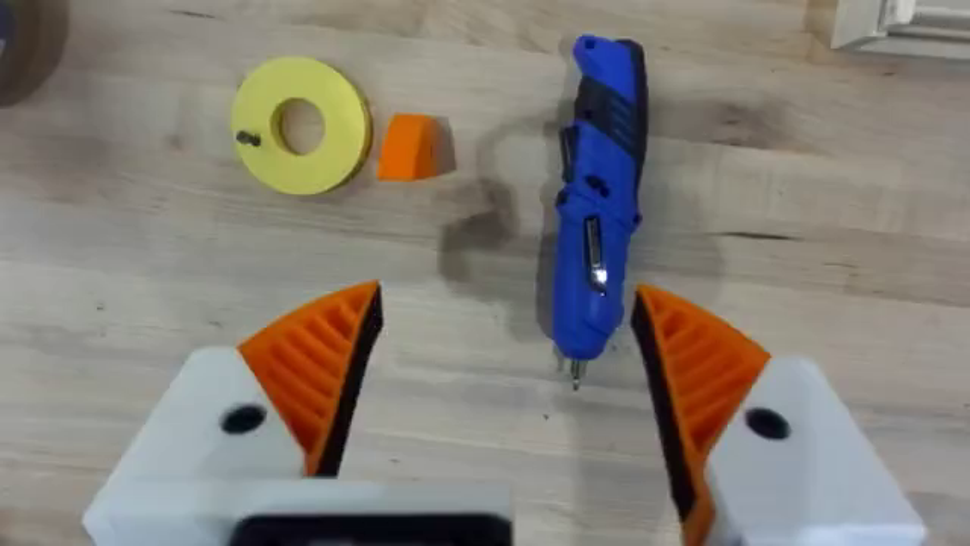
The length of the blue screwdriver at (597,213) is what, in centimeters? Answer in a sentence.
The physical length of the blue screwdriver at (597,213) comes to roughly 20.1 centimeters.

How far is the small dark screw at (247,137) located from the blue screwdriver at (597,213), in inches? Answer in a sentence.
The distance of the small dark screw at (247,137) from the blue screwdriver at (597,213) is about 9.1 inches.

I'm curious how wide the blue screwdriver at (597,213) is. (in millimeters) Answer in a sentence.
The estimated width of the blue screwdriver at (597,213) is 53 millimeters.

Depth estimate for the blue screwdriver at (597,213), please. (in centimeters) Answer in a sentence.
Seen from the camera, the blue screwdriver at (597,213) lies at a depth of 34.6 centimeters.

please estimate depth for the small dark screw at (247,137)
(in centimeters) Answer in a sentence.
The distance between the lens and the small dark screw at (247,137) is 36.2 centimeters.

